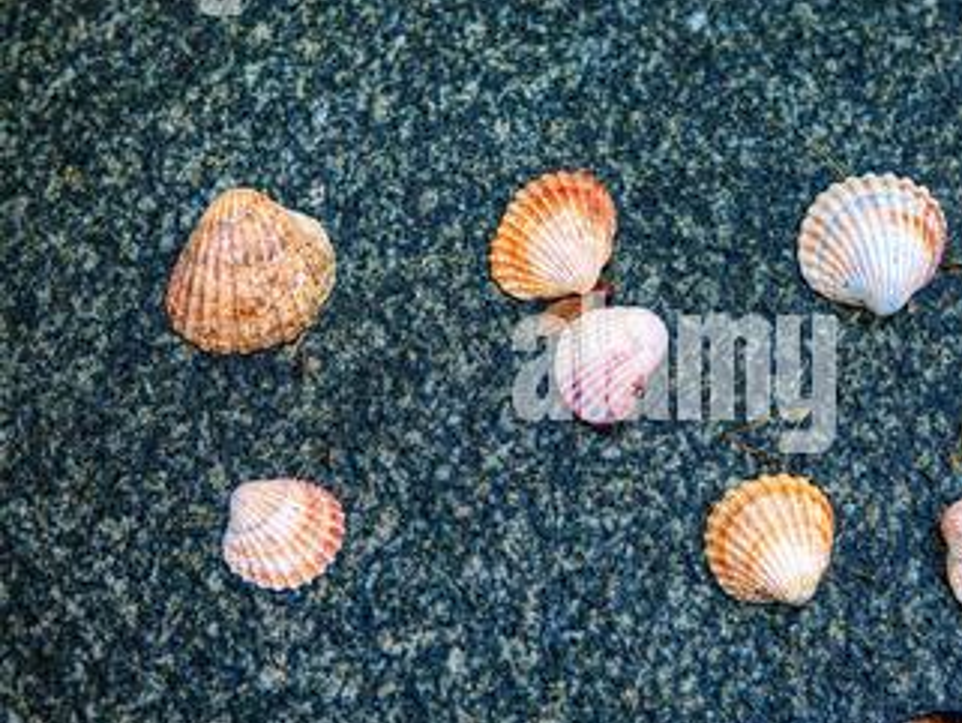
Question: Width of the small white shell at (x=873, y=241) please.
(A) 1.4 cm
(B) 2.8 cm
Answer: B

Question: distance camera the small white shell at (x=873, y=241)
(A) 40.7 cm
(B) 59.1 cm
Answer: A

